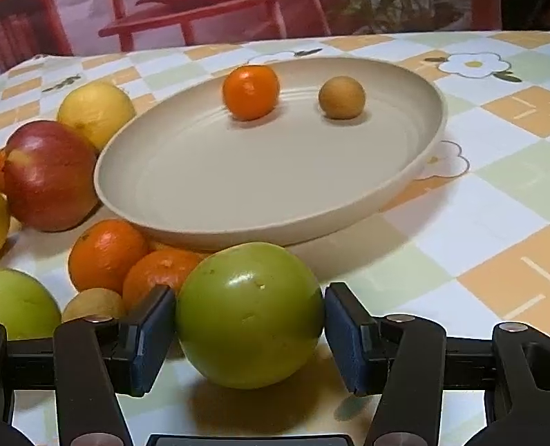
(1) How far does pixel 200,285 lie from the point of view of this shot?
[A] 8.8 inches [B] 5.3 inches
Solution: B
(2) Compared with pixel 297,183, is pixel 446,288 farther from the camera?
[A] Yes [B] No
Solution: B
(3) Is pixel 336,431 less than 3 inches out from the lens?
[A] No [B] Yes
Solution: A
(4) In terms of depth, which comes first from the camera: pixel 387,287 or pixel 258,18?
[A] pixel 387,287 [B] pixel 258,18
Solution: A
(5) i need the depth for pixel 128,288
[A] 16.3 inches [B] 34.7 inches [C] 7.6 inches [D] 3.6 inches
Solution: C
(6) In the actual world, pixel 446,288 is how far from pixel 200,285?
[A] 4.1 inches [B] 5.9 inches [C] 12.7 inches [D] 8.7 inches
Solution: A
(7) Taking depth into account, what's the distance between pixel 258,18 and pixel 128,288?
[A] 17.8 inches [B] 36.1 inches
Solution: B
